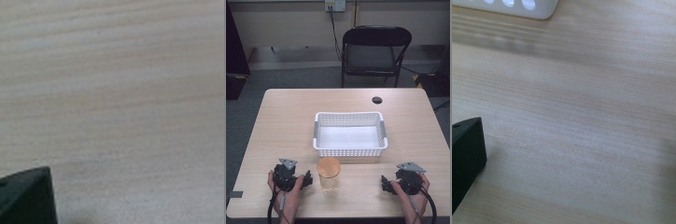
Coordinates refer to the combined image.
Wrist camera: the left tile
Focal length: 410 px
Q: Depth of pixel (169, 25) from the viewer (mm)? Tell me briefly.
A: Along the camera's viewing axis, pixel (169, 25) is 134mm out.
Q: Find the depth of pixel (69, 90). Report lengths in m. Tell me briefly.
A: The camera sees pixel (69, 90) at a depth of 0.128m.
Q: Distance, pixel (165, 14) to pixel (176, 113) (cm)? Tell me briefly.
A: Going straight from pixel (165, 14) to pixel (176, 113) covers 3.9cm.
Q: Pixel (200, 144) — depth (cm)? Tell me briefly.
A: Pixel (200, 144) appears at a camera distance of 10.8cm.
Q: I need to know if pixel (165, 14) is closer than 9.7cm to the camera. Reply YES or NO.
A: NO
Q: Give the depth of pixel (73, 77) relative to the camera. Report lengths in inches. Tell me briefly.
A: Measured from the camera, pixel (73, 77) is 5.1in away.
